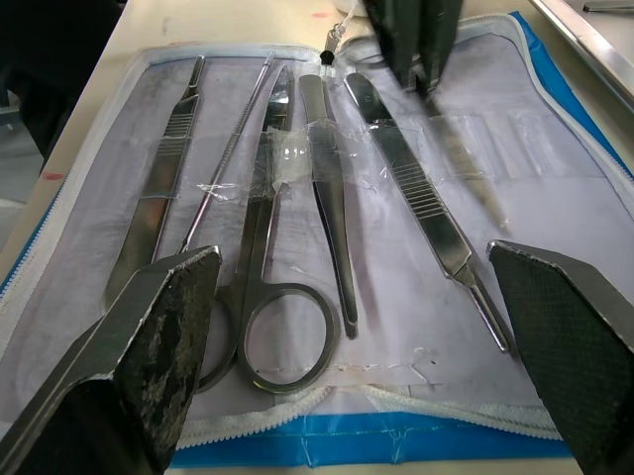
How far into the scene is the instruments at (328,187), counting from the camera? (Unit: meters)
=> About 0.114 m
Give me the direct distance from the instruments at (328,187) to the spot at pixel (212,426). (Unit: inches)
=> About 2.7 in
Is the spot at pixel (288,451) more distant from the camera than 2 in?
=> Yep
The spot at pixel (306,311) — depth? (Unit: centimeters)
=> About 9.3 cm
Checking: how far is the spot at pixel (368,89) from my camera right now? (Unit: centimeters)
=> About 14.4 cm
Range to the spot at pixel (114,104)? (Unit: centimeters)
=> About 15.7 cm
